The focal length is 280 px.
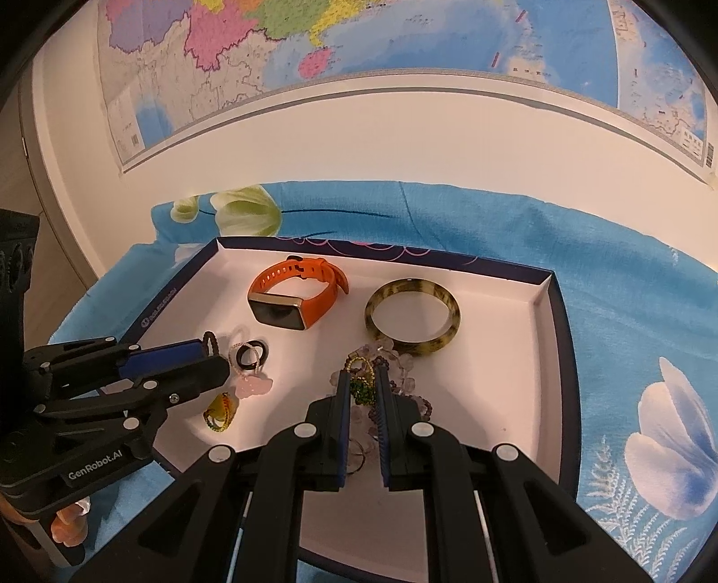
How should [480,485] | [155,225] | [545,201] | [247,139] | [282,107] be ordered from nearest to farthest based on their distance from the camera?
1. [480,485]
2. [545,201]
3. [282,107]
4. [247,139]
5. [155,225]

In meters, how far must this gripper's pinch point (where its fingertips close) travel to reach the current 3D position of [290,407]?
0.047

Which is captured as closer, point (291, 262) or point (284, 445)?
point (284, 445)

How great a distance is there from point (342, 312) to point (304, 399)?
66 mm

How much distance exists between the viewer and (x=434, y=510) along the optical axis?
0.164ft

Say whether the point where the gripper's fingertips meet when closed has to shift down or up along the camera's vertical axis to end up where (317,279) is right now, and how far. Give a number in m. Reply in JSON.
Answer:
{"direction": "up", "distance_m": 0.061}

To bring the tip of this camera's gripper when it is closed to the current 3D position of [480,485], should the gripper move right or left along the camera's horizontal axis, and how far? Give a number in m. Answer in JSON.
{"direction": "right", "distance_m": 0.035}

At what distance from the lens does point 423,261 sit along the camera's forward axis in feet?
0.612

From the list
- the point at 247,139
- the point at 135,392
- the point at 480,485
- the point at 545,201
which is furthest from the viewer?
the point at 247,139

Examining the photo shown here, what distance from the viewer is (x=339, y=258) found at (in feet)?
0.684

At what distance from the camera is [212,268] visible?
0.243 meters

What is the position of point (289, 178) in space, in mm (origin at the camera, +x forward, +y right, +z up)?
(282, -81, 151)

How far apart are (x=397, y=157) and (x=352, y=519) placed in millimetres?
274

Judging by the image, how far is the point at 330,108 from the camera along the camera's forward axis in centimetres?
21.1

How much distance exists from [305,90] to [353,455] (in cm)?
30.0

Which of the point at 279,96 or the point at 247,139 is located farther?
the point at 247,139

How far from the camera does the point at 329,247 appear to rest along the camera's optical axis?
20.7cm

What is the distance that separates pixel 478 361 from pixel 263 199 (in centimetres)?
28.2

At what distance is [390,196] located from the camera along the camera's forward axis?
24.0cm

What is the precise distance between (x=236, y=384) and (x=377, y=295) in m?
0.111

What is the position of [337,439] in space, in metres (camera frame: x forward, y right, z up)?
(0.078, -0.007, -0.040)

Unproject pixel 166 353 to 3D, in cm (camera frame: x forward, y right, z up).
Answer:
(12.8, -11.1, -2.5)

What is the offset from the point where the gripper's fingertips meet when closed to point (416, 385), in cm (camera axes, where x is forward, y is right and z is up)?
(1.5, 3.0, -0.5)

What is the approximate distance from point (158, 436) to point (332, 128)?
0.980 feet

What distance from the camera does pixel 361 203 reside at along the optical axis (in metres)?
0.252

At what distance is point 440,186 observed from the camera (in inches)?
8.98

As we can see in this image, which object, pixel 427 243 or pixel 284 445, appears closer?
pixel 284 445
